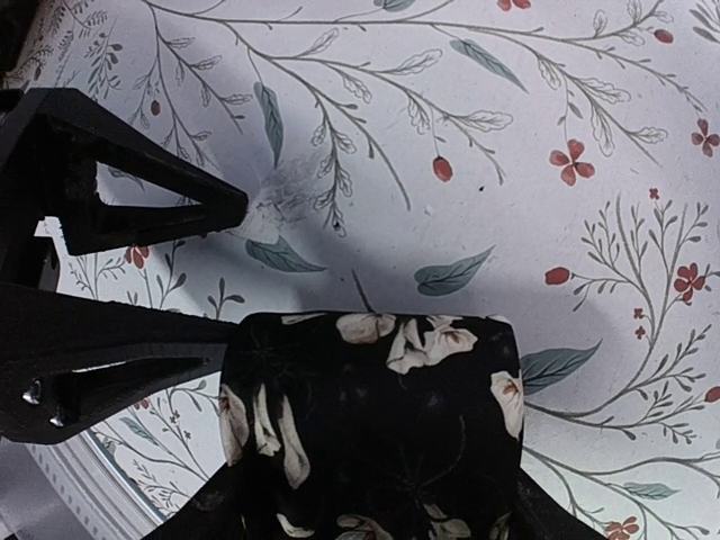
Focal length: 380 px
What's the range from the camera to the spot at pixel (494,500)? Reply in plain English. -> The spot at pixel (494,500) sits 6 centimeters from the camera.
What's the range from the camera to the spot at pixel (64,164)? Reply in plain English. -> The spot at pixel (64,164) sits 10 centimeters from the camera.
What's the range from the camera to the spot at pixel (70,488)? Reply in plain English. -> The spot at pixel (70,488) sits 21 centimeters from the camera.
What's the range from the camera to the spot at pixel (411,248)? Reply in plain English. -> The spot at pixel (411,248) sits 12 centimeters from the camera.
What's the range from the camera to the spot at pixel (548,50)? Reply in plain English. -> The spot at pixel (548,50) sits 10 centimeters from the camera.
What's the range from the camera to the spot at pixel (251,197)? Reply in plain English. -> The spot at pixel (251,197) sits 14 centimeters from the camera.
Where along the depth axis is the spot at pixel (77,312), counting from the camera? Reply in plain English. -> From the viewpoint of this photo, the spot at pixel (77,312) is 7 centimeters away.
What's the straight distance from the spot at pixel (251,197) over to the spot at pixel (77,312)? Reply in plain English. -> The estimated distance from the spot at pixel (77,312) to the spot at pixel (251,197) is 8 centimeters.
